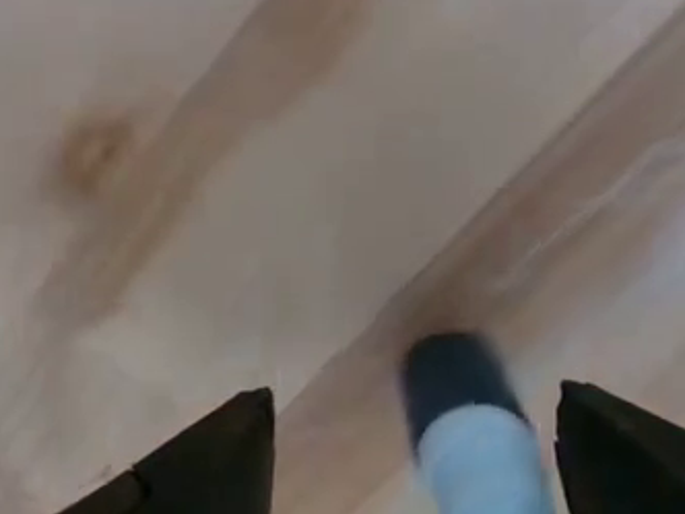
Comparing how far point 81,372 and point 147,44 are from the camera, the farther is point 81,372.
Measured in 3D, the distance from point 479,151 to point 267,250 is 1.7 in.
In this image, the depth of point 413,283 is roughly 5.2 in.
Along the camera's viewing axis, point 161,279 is 5.2 in out.
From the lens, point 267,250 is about 5.1 in away.
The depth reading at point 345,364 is 5.5 in.
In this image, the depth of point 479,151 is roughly 4.9 in.
